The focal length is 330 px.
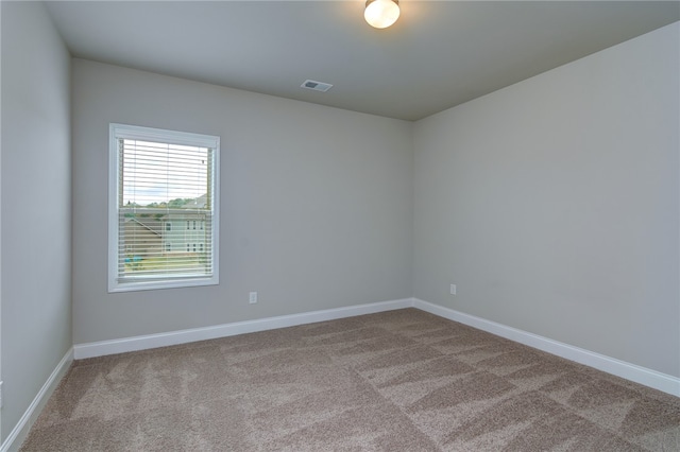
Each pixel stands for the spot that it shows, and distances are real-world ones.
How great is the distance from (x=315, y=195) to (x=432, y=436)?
2.86 metres

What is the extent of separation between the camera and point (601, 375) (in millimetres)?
2701

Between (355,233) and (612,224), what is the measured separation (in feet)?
8.74

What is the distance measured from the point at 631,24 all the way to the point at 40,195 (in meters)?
4.32

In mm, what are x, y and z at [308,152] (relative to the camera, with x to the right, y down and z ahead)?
(-388, -914, 4074)

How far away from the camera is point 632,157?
2623 mm

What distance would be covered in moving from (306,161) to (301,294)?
1.64 metres

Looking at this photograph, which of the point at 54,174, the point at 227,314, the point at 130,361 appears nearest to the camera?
the point at 54,174

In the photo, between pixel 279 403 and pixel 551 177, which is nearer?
pixel 279 403

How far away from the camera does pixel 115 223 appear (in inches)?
122

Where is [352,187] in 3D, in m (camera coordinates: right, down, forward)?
(0.16, -0.52, 4.40)

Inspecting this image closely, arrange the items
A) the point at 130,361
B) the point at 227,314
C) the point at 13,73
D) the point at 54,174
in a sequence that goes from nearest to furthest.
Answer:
1. the point at 13,73
2. the point at 54,174
3. the point at 130,361
4. the point at 227,314

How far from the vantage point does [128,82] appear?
10.3 feet

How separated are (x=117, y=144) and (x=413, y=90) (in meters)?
3.06

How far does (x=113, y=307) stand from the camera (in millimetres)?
3096

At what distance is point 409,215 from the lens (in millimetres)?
4852

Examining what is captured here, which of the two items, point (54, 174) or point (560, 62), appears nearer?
point (54, 174)

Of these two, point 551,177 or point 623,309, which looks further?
point 551,177

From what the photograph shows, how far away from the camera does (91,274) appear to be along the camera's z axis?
9.92 ft

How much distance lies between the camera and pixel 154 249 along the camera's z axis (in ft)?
10.8

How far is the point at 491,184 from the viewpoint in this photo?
376 centimetres

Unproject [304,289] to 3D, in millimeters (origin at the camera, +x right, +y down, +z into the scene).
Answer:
(-440, 781, 4066)

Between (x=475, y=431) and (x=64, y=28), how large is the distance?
4012mm
